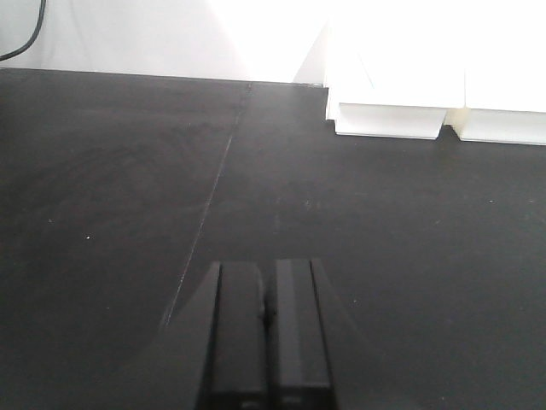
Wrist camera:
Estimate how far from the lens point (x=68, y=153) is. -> 492 mm
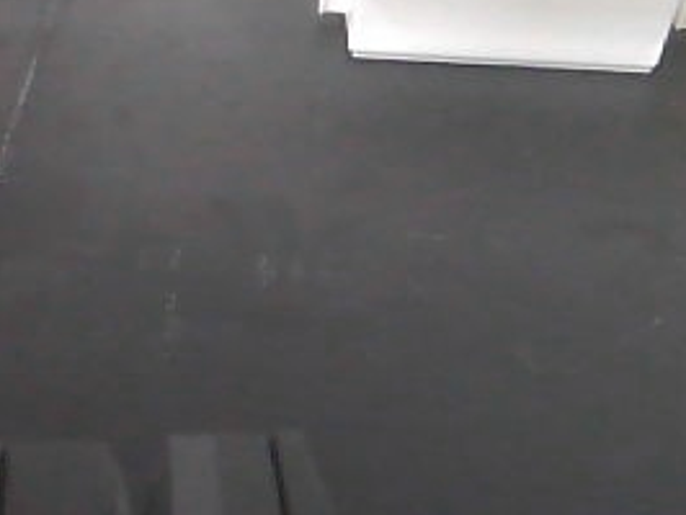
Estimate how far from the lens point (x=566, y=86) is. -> 554 mm
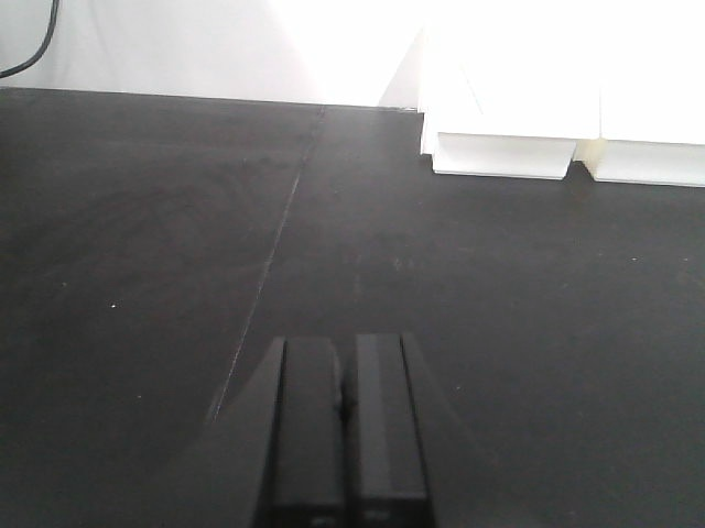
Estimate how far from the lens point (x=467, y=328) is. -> 356 mm
